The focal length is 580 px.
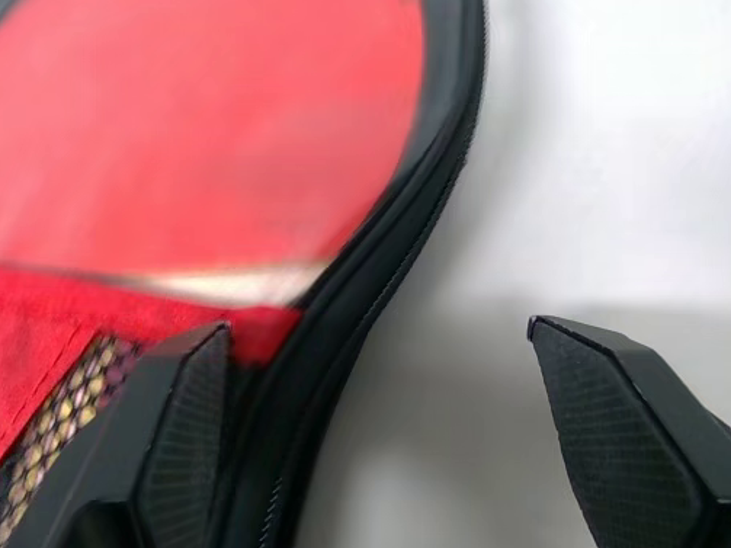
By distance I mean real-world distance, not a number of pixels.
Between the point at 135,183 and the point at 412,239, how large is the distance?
0.07 metres

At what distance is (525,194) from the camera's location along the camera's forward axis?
12.3cm

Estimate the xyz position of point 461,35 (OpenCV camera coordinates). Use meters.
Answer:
(0.019, -0.049, 0.120)

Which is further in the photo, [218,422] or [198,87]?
[198,87]

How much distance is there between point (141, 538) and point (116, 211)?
0.09 meters

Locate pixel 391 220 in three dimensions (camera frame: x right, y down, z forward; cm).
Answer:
(0.5, -1.0, 11.2)

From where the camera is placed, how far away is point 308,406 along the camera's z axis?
101 mm

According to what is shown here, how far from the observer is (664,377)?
0.248 ft

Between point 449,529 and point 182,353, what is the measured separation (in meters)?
0.06

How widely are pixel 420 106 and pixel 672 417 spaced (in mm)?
71

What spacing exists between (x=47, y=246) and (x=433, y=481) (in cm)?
10.3

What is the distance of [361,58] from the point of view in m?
0.12

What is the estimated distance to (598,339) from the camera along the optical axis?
0.09 m

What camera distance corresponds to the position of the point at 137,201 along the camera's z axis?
0.13 m

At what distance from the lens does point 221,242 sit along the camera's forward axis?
119 mm

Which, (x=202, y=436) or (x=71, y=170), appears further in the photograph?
(x=71, y=170)

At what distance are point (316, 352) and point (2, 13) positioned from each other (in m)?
0.18

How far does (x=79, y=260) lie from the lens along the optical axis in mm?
126

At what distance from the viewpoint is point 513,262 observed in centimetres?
11.7

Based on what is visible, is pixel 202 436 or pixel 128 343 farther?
pixel 128 343

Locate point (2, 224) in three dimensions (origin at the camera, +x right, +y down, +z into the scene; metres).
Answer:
(-0.094, -0.013, 0.141)
